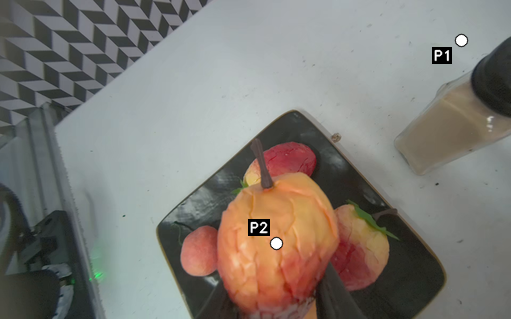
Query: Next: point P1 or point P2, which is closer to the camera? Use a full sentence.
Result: Of point P2 and point P1, the one nearer the lens is point P2.
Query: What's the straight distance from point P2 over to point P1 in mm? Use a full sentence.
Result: As the crow flies, point P2 to point P1 is 319 millimetres.
